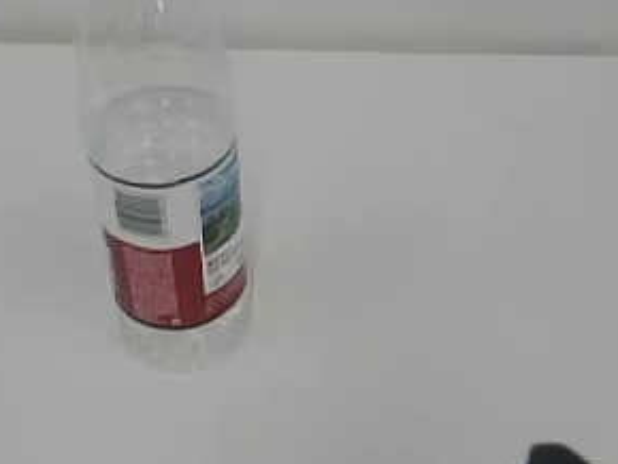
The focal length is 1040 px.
more distant: pixel (x=363, y=388) or pixel (x=472, y=228) ... Pixel (x=472, y=228)
pixel (x=39, y=50) z-depth ... 639 mm
pixel (x=465, y=345) compared to pixel (x=599, y=152), nearer ... Pixel (x=465, y=345)
